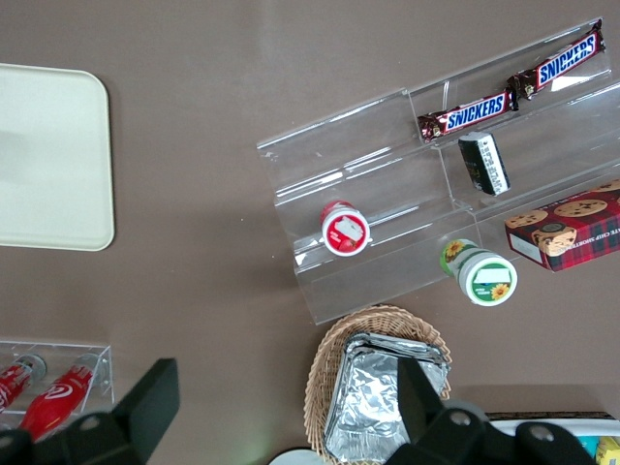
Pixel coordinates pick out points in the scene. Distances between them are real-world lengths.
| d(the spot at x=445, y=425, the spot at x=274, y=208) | 20 inches |
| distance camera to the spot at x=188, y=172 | 23 inches |
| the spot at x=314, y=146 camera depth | 22 inches |
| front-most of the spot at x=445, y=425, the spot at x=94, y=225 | The spot at x=445, y=425 |
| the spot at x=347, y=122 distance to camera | 22 inches |
